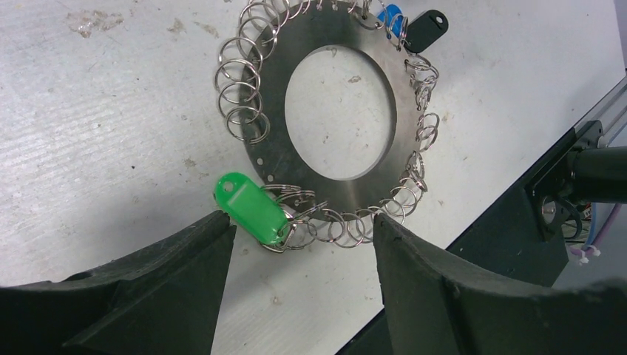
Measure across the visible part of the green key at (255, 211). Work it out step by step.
Physical size ~ 4.3 cm
Opposite edges: (219, 179), (278, 231)
Apparent size = sqrt((278 - 219)**2 + (231 - 179)**2) = 79 px
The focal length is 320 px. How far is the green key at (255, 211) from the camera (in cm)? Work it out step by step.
Depth = focal length * physical size / apparent size = 320 * 4.3 / 79 = 17.4 cm
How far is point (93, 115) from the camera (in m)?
0.142
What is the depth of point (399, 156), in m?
0.238
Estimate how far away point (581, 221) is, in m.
0.393
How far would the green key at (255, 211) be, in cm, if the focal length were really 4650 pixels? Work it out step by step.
Depth = focal length * physical size / apparent size = 4650 * 4.3 / 79 = 253.1 cm
